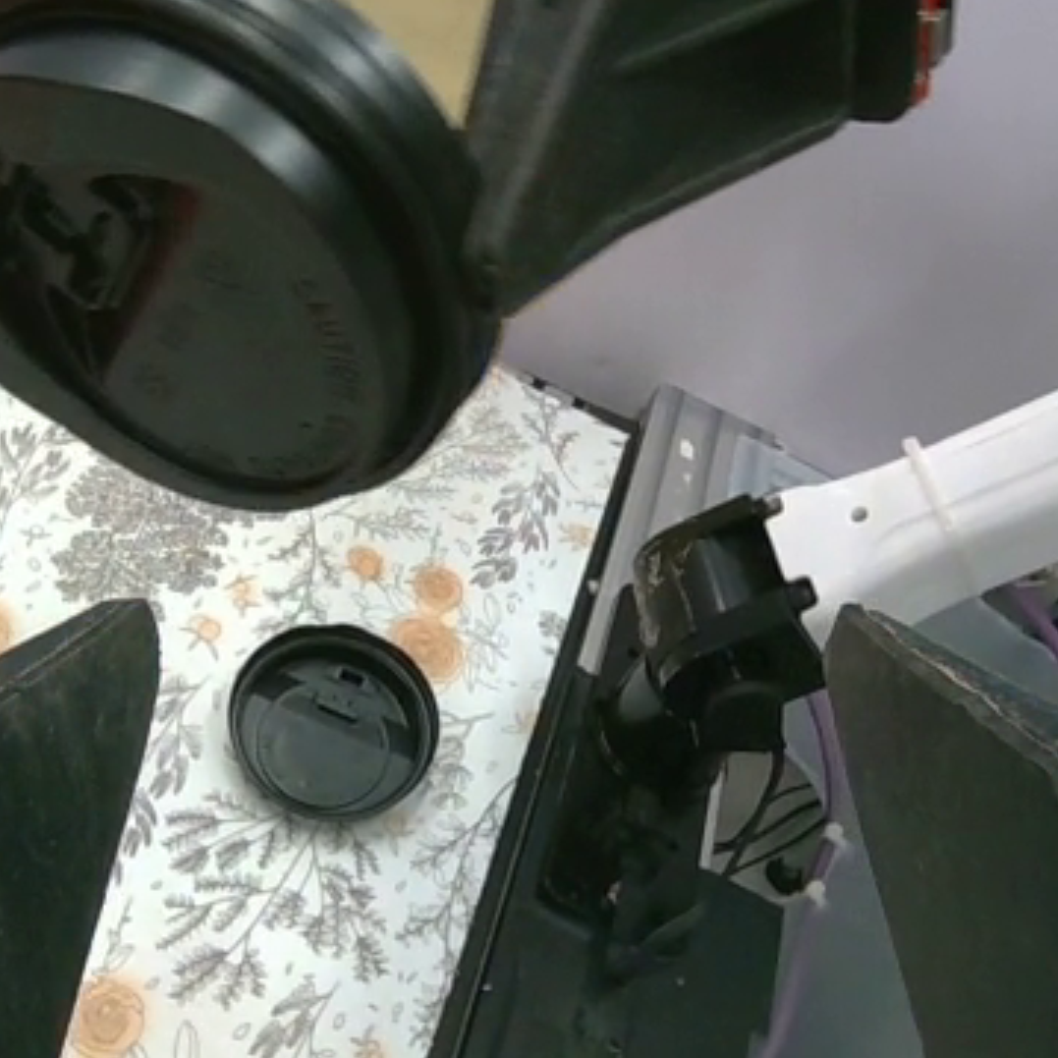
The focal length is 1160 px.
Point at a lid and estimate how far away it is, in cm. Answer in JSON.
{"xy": [334, 717], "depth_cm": 51.5}
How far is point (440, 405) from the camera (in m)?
0.166
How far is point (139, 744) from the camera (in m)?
0.145
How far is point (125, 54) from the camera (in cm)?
13.6
